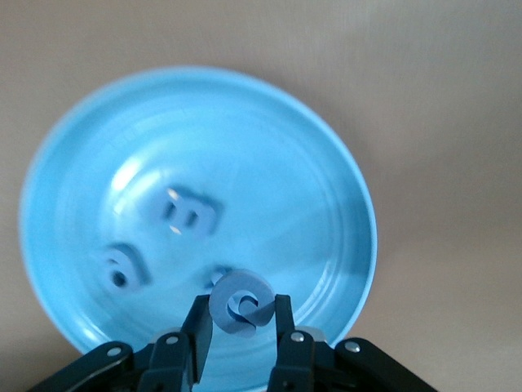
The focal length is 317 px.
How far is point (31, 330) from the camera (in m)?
0.221
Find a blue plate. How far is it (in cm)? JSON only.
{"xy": [343, 189], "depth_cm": 17.7}
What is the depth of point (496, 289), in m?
0.213
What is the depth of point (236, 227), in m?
0.194
